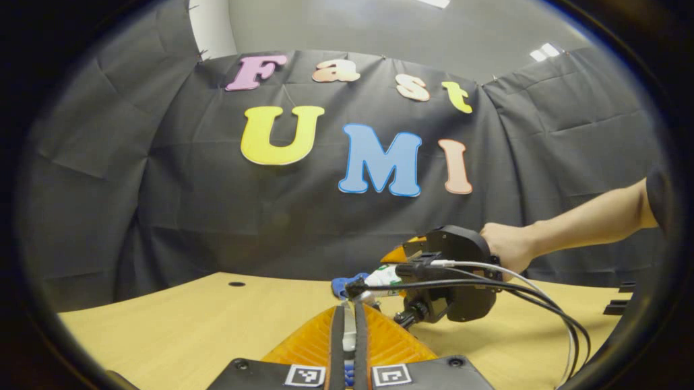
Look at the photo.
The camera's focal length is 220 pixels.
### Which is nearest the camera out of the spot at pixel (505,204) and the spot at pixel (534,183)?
spot at pixel (534,183)

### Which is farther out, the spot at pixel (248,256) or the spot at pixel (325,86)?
spot at pixel (325,86)

